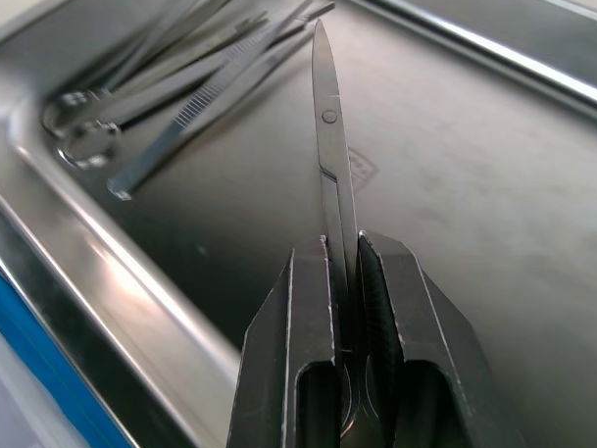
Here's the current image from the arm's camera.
closest to lens, point (542, 258) or point (329, 241): point (329, 241)
range to point (118, 111): 149 millimeters
viewer distance to point (321, 238): 89 millimeters
farther-by point (512, 65) vs point (430, 292): 88 millimeters
point (417, 303) camera distance: 66 millimeters
point-to-point distance point (430, 292)–point (542, 258): 78 millimeters
